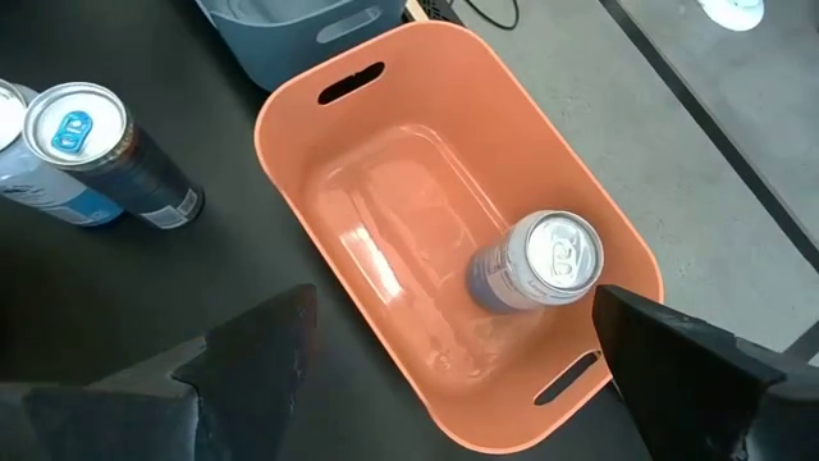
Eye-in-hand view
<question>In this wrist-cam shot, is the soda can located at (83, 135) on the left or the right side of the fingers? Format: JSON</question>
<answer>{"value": "left"}</answer>
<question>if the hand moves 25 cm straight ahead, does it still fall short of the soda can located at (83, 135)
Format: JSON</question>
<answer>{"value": false}</answer>
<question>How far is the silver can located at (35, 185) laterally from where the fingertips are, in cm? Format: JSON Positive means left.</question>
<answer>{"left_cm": 25.2}</answer>
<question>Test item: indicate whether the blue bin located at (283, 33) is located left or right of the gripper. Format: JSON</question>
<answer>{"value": "left"}</answer>
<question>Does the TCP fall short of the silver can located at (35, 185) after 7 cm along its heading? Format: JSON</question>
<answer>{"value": true}</answer>
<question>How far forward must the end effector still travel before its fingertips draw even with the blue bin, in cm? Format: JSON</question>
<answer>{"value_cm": 23.4}</answer>
